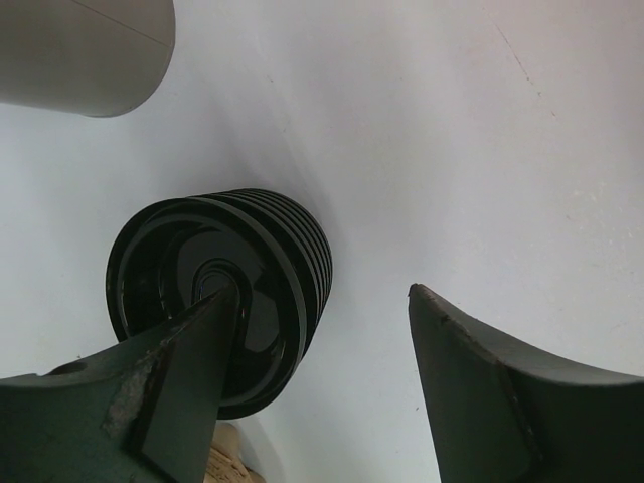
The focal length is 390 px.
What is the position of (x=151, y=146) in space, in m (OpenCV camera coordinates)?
(-0.104, -0.058, 0.233)

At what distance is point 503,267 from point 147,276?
17.7 centimetres

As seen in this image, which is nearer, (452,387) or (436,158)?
(452,387)

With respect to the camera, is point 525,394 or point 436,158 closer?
point 525,394

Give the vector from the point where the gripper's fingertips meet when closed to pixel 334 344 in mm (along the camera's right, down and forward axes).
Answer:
(7, 43, 91)

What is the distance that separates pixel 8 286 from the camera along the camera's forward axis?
10.89 inches

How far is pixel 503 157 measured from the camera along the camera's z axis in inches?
7.84

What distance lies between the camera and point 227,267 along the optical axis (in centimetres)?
16.0

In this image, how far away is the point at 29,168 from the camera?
252 mm

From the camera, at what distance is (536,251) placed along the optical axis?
0.677 feet

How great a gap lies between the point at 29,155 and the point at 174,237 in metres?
0.17

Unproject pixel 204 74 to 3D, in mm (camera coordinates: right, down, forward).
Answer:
(-67, -94, 218)

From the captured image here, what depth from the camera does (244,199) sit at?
165 millimetres

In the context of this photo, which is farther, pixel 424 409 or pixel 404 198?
pixel 424 409

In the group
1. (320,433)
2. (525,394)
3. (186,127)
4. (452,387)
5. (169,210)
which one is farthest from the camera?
(320,433)

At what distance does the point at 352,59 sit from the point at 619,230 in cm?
16.1

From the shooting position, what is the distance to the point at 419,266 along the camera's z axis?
220 millimetres

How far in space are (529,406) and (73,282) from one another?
11.36 inches

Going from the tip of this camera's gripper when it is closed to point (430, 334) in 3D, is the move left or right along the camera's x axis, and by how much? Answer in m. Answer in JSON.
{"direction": "right", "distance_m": 0.032}

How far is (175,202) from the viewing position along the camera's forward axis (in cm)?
14.6

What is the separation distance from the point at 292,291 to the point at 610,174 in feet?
0.55

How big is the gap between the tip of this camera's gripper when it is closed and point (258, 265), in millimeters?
26

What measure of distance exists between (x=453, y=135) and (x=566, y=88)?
5.5 centimetres

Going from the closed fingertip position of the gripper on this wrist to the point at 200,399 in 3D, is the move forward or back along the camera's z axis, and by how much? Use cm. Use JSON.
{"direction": "back", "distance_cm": 4.6}

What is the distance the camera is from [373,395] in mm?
243

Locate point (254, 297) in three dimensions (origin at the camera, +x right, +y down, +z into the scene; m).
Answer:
(-0.029, 0.022, 0.162)

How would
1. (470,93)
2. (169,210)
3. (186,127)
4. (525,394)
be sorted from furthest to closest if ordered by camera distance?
(186,127) > (470,93) > (169,210) > (525,394)
